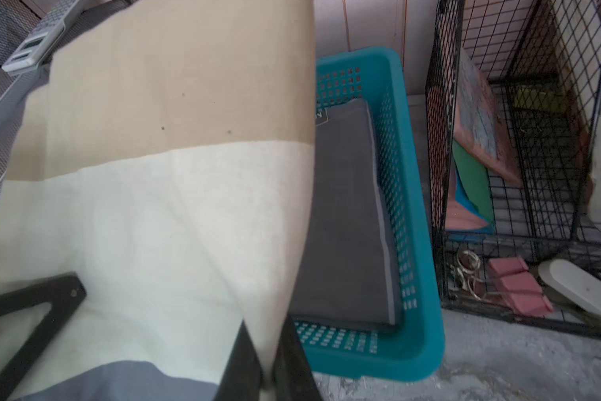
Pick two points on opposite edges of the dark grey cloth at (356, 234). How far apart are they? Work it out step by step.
Actual size ≈ 22.7 cm
Edges: (343, 327), (372, 126)
Size in the image = sqrt((372 - 343)^2 + (327 - 126)^2) = 203 px
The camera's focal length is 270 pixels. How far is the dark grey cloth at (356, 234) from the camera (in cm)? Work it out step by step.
Distance from the camera = focal length * actual size / size in the image = 270 * 22.7 / 203 = 30.2 cm
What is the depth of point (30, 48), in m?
0.371
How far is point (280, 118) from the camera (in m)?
0.087
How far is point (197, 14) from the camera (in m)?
0.112
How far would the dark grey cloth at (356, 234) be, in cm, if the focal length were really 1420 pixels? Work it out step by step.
Distance from the camera = focal length * actual size / size in the image = 1420 * 22.7 / 203 = 158.8 cm
